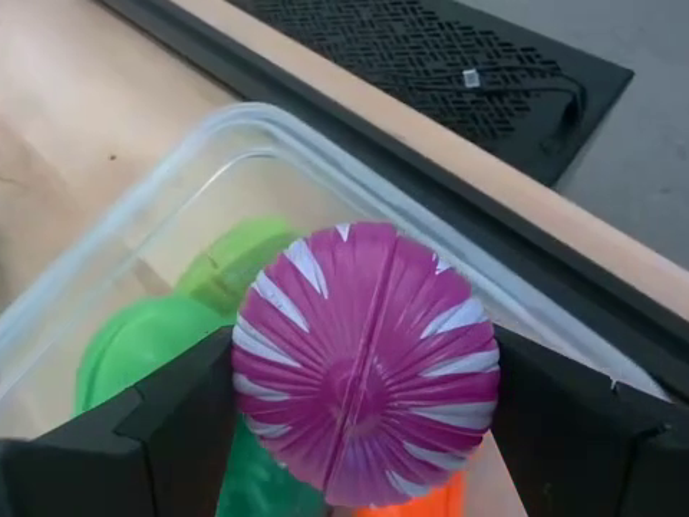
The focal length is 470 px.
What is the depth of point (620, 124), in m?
1.06
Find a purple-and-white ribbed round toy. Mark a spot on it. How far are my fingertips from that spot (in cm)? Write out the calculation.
Where the fingertips would meet: at (358, 340), depth ≈ 10.9 cm
Purple-and-white ribbed round toy: at (366, 356), depth ≈ 8.3 cm
Forward = object depth - fingertip depth = 8.3 - 10.9 = -2.6 cm
Right of the fingertips ≈ -0.1 cm
Down from the fingertips ≈ -0.2 cm
Total distance = √(forward² + right² + down²) = √((-2.6)² + (-0.1)² + (-0.2)²) = 2.6 cm
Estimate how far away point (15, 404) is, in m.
0.22
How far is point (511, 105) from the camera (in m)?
0.51
